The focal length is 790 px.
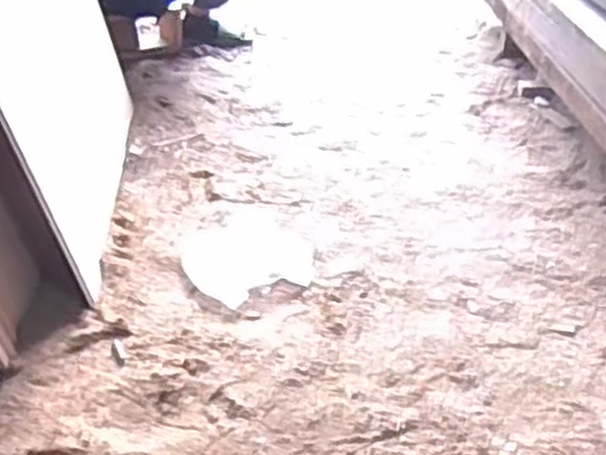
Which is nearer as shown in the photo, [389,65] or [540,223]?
[540,223]

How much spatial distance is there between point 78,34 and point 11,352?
34.19 inches

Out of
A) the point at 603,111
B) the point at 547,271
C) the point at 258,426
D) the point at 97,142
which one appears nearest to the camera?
the point at 258,426

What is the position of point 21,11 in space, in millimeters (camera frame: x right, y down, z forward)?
(-569, -439, 1689)

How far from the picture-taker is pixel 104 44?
192.8 cm

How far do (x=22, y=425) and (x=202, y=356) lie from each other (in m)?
0.288

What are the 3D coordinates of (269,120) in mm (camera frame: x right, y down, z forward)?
(-85, -277, 2067)

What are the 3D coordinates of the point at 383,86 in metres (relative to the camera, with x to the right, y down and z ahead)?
(0.233, -0.408, 2.279)

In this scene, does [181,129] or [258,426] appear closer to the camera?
[258,426]

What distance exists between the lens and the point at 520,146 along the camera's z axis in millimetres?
2015

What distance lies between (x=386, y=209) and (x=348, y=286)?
0.937 ft

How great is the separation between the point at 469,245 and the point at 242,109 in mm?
780

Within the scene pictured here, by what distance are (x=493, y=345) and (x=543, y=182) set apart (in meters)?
0.640

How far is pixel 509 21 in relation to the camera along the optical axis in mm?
2324

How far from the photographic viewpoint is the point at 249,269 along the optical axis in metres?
1.536

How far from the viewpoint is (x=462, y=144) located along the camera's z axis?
2027 mm

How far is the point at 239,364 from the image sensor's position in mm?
1298

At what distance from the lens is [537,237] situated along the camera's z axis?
164.3cm

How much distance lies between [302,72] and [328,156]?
0.506 meters

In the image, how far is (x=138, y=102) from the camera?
2.106m

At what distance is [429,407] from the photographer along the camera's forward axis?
3.981 ft

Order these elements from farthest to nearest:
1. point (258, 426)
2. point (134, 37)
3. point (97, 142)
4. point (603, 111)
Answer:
point (134, 37)
point (97, 142)
point (603, 111)
point (258, 426)

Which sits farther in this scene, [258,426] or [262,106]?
[262,106]
